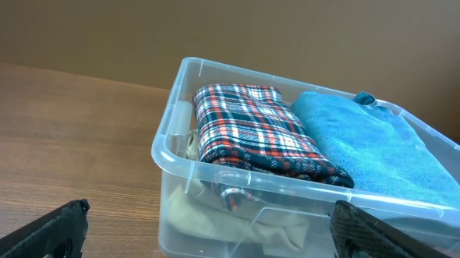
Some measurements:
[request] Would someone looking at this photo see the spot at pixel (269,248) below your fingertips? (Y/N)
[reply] Y.
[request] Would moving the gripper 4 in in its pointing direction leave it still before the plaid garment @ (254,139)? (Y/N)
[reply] Y.
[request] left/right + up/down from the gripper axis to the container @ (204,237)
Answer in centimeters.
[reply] Aligning the claw with the container @ (204,237) in the end effector's frame takes 0.6 cm to the left and 13.7 cm down.
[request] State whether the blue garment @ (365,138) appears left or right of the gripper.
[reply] Easy: right.
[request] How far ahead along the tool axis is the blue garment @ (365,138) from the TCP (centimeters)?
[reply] 21.1 cm or so.
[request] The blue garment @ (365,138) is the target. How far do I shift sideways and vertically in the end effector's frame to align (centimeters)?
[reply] To line the gripper up with the blue garment @ (365,138) in its own frame, it should move 19.8 cm to the right and 8.7 cm down.
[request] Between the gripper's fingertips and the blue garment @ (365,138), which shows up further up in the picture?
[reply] The blue garment @ (365,138) is further up in the picture.
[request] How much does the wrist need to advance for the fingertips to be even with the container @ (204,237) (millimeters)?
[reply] About 102 mm along the axis.
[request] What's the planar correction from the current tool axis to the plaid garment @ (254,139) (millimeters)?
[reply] Move 44 mm to the right and 55 mm down.
